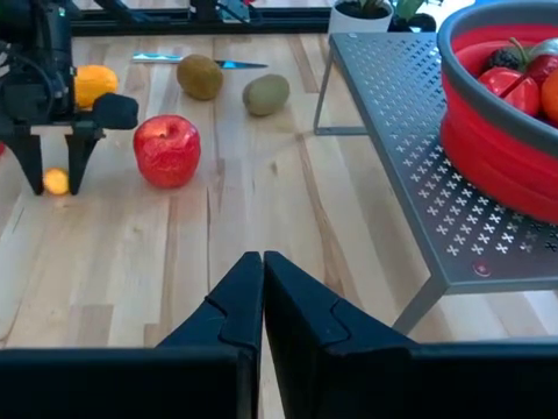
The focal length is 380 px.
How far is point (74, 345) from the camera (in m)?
0.325
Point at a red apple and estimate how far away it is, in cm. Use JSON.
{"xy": [167, 135], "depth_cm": 40.7}
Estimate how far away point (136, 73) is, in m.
0.615
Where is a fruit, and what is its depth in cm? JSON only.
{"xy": [198, 70], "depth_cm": 53.8}
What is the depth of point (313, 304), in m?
0.073
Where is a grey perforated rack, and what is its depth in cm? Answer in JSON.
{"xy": [493, 251], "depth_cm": 23.1}
